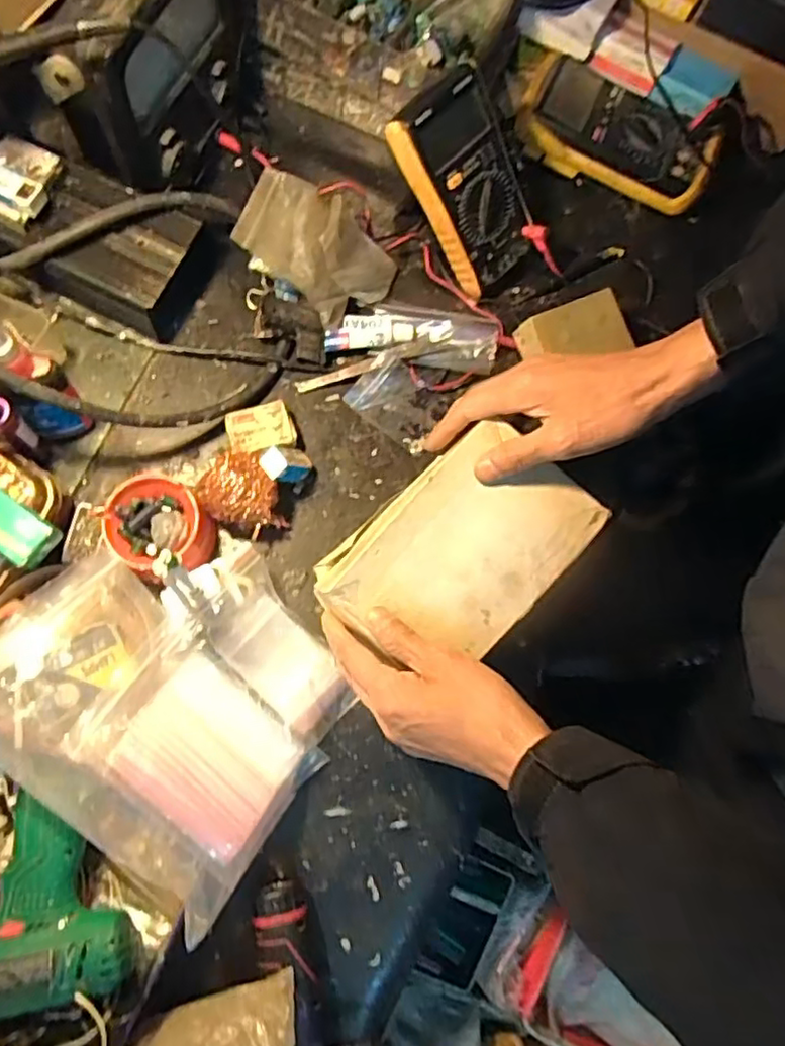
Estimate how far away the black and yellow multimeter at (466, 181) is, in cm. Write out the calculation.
Edges: (422, 90), (513, 269)
True size ≈ 17.3 cm
Apparent size = √((513 − 422)² + (269 − 90)²) = 201 px
Focal length ≈ 650 px
Depth = focal length × true size ÷ apparent size = 650 × 17.3 ÷ 201 = 55.9 cm
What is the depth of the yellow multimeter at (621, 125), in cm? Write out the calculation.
Edges: (522, 98), (711, 179)
True size ≈ 19.9 cm
Apparent size = √((711 − 522)² + (179 − 98)²) = 206 px
Depth = focal length × true size ÷ apparent size = 650 × 19.9 ÷ 206 = 62.8 cm
